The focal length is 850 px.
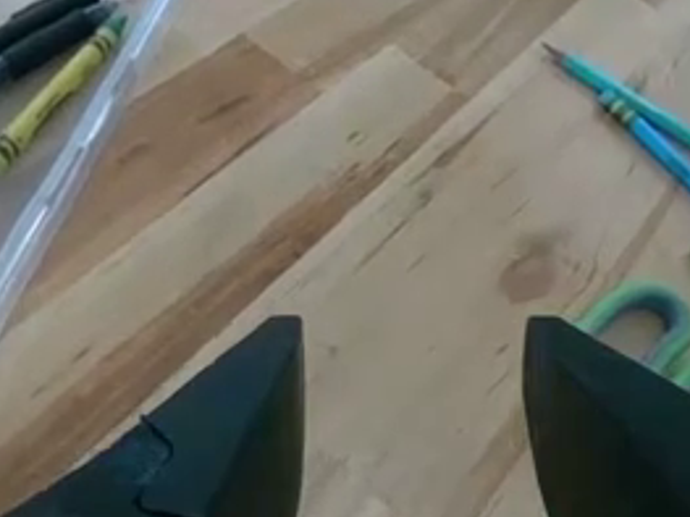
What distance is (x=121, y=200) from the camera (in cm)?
29.1

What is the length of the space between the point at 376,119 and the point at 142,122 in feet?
0.31

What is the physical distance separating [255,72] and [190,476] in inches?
11.42

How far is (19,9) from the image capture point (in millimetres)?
326

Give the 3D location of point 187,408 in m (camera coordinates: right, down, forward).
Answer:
(-0.015, 0.014, 0.079)

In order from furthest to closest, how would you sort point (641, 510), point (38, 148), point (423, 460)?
point (38, 148), point (423, 460), point (641, 510)

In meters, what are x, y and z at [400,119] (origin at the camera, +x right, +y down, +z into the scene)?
(0.023, -0.057, 0.347)

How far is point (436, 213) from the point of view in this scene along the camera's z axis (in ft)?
1.06

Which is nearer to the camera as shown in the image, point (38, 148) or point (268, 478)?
point (268, 478)

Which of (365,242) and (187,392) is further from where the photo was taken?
(365,242)

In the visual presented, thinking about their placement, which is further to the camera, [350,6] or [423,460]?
[350,6]

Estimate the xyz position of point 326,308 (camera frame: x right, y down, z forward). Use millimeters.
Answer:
(-6, 16, 289)

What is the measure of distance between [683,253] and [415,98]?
0.417 feet

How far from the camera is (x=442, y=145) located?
0.34 m

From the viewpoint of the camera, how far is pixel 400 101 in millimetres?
353

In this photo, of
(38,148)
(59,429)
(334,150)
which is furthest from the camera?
(334,150)

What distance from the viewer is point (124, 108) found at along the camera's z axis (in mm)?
313

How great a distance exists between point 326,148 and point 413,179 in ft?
0.12

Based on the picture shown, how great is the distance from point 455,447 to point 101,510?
22.2cm

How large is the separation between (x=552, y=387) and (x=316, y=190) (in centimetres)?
22.8

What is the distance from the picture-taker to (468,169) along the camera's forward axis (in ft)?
1.12

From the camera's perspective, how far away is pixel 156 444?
72mm

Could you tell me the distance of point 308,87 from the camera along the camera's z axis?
344 millimetres
